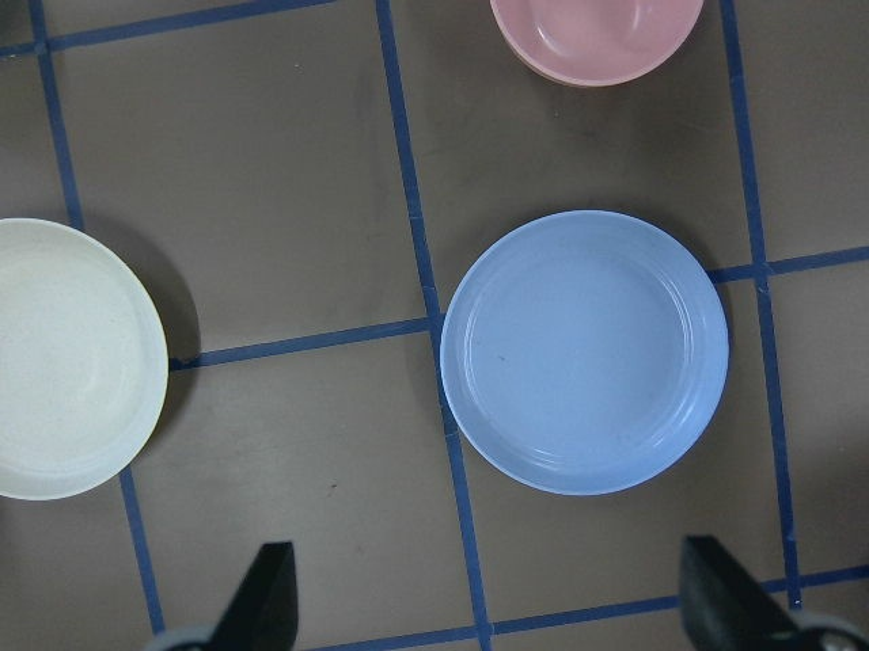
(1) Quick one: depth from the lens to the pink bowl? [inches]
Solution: 17.2 in
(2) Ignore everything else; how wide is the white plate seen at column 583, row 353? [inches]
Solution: 7.9 in
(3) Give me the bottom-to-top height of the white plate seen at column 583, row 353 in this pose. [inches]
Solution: 0.8 in
